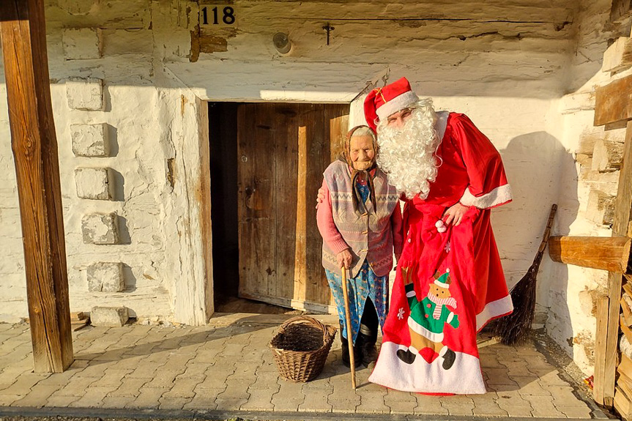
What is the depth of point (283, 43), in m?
3.729
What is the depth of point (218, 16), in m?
3.809
